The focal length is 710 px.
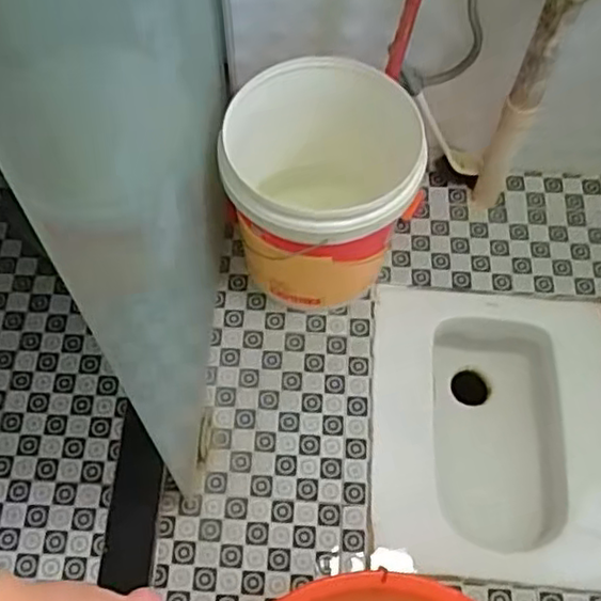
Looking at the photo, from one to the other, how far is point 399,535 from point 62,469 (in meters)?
0.607

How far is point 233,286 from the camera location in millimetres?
1329

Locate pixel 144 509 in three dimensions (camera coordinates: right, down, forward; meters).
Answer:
(-0.253, 0.340, 1.117)

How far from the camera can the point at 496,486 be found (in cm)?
130.7

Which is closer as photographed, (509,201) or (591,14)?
(591,14)

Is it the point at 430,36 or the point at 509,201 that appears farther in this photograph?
the point at 509,201

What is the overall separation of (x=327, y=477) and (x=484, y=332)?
42.6 centimetres

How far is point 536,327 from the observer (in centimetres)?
132.5

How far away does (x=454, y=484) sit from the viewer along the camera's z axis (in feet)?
4.496

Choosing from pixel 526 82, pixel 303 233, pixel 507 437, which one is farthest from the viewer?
pixel 507 437

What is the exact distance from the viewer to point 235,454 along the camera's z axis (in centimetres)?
117.7

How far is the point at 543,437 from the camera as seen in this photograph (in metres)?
1.286

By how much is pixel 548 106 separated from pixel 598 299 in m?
0.364

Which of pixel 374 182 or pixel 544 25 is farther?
pixel 374 182

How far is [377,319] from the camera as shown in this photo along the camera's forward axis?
133.6cm

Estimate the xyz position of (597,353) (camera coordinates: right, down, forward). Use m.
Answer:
(0.536, 0.099, 1.292)

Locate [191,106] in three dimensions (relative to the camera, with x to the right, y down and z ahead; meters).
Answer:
(-0.150, -0.264, 0.983)

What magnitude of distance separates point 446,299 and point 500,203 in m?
0.243

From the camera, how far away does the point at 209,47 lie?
1034 mm

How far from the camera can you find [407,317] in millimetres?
1335

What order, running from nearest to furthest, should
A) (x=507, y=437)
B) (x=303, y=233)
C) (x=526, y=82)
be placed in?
(x=303, y=233) → (x=526, y=82) → (x=507, y=437)

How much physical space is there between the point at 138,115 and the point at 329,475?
2.087ft

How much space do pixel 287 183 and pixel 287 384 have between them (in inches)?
14.02
